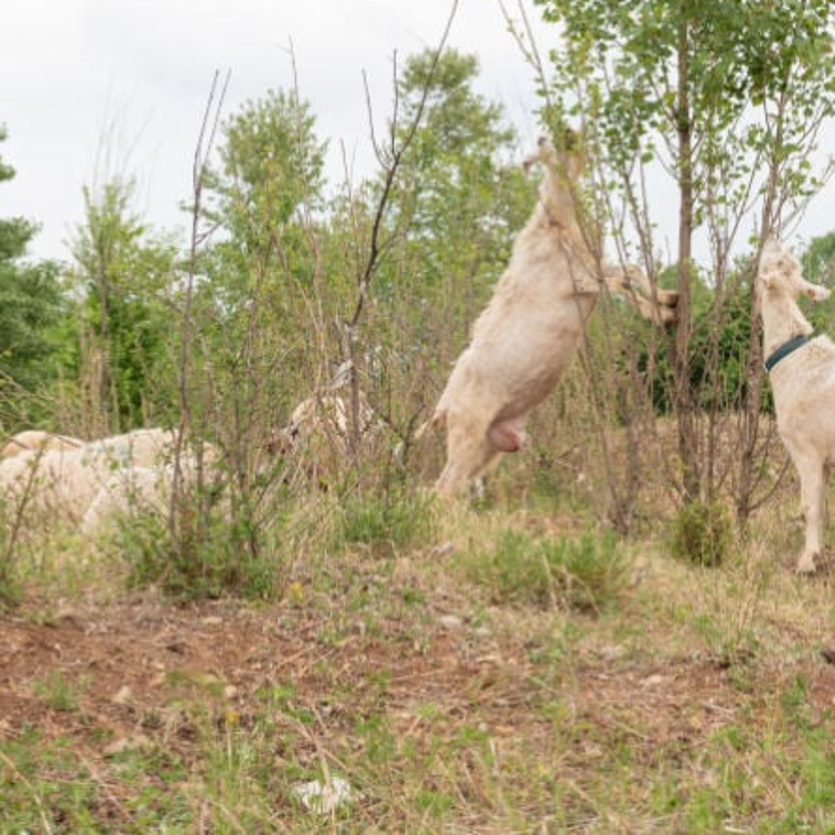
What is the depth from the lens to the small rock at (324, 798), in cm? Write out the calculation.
Edges: (297, 801), (356, 791)
Physical size parallel to the image plane: about 18.7 cm
Size in the image = sqrt((356 - 297)^2 + (801 - 791)^2) = 60 px
Focal length: about 1460 px
Distance from the camera = focal length * physical size / size in the image = 1460 * 18.7 / 60 = 455.0 cm
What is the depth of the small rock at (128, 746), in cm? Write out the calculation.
Edges: (103, 751), (152, 741)
Physical size parallel to the image plane: about 16.7 cm
Size in the image = sqrt((152 - 103)^2 + (751 - 741)^2) = 50 px
Distance from the camera = focal length * physical size / size in the image = 1460 * 16.7 / 50 = 487.6 cm
